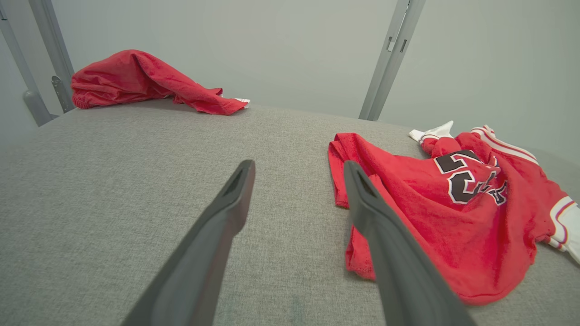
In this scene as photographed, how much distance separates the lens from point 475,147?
1.092ft

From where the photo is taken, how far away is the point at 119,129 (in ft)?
0.98

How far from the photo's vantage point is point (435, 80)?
2.254ft

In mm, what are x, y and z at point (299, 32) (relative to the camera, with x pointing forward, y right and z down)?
(621, 27, -352)

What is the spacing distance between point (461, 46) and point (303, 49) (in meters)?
0.46

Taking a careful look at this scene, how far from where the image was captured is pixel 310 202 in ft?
0.77

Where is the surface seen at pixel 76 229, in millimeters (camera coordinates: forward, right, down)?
(178, -181, 62)

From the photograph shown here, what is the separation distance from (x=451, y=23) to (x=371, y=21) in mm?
229

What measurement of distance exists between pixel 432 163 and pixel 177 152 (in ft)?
1.07

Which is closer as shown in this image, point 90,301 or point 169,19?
point 90,301

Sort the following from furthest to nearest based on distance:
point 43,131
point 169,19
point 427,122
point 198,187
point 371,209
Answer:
1. point 427,122
2. point 169,19
3. point 43,131
4. point 198,187
5. point 371,209

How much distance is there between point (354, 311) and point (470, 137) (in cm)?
33.6

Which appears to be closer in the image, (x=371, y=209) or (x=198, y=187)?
(x=371, y=209)

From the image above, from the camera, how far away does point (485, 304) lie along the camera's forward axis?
0.574ft

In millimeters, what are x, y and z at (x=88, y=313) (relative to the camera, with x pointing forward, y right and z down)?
(138, -134, 105)

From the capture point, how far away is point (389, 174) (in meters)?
0.24

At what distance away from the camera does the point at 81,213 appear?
190mm

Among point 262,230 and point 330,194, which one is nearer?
point 262,230

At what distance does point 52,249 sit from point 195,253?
194 mm

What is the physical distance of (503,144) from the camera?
0.35 metres

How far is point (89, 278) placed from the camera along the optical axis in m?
0.15

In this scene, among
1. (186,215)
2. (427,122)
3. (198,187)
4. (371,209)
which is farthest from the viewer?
(427,122)

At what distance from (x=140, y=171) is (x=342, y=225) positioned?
223 millimetres
